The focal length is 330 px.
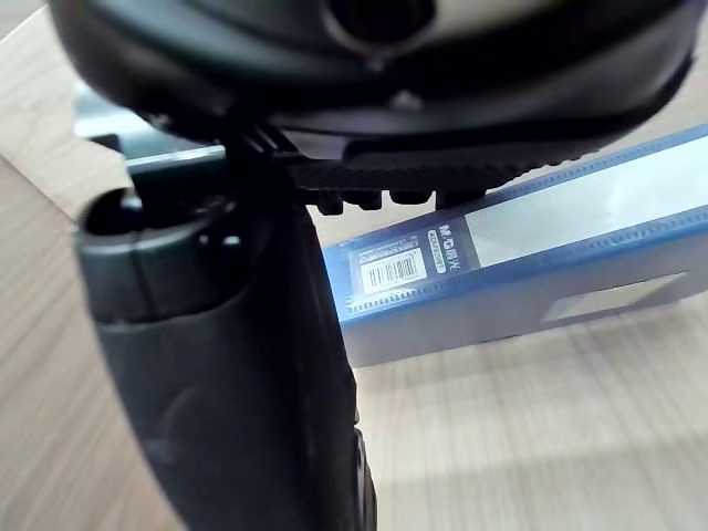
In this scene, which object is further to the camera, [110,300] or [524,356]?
[524,356]

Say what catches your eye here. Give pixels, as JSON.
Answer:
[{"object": "folder", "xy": [532, 267]}]

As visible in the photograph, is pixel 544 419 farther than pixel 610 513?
Yes

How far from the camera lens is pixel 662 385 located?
8.00 inches

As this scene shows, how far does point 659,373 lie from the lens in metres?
0.207

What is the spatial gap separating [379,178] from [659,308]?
10.48 inches

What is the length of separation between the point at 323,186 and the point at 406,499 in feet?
0.759

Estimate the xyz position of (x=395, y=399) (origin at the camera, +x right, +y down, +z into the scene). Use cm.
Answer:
(2.9, 10.5, 27.3)

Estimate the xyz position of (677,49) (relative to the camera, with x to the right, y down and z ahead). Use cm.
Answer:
(4.4, -3.1, 4.4)

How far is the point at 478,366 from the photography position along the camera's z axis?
0.260m

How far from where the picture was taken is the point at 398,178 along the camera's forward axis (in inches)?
2.64

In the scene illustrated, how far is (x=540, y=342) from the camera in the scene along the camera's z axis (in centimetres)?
25.3

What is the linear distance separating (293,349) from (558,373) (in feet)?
0.773

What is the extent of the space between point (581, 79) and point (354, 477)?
9.2 centimetres

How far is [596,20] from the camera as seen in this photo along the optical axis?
0.039 metres

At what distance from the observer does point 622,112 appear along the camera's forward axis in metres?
0.052

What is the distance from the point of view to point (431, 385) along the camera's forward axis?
0.267 m

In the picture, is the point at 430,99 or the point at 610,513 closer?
the point at 430,99
